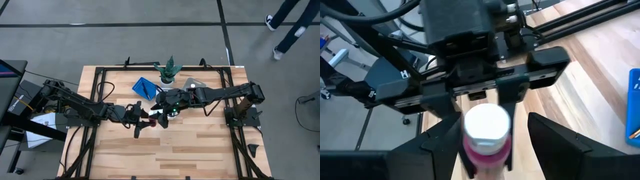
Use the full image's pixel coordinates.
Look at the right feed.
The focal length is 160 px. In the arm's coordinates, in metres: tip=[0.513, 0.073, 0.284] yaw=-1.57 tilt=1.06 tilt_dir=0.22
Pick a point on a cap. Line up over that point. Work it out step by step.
Cap: at (486, 122)
Spot straight below the gripper: (496, 118)
Offset right in the image ≈ -0.003 m
Offset up in the image ≈ -0.008 m
Image right, in the arm's axes = (cos(yaw), sin(yaw)) = (cos(-1.57), sin(-1.57)) = (0.001, -1.000)
Image up, in the arm's axes = (-sin(yaw), cos(yaw)) = (1.000, 0.001)
Move = offset right × image right + offset up × image up = -0.003 × (0.001, -1.000) + (-0.008) × (1.000, 0.001) = (-0.008, 0.003) m
New position = tip + move = (0.513, 0.073) + (-0.008, 0.003) = (0.505, 0.076) m
Distance to move = √((-0.008)² + 0.003²) = 0.009 m
Already lined up (within 0.02 m)? 0.009 < 0.02, so yes
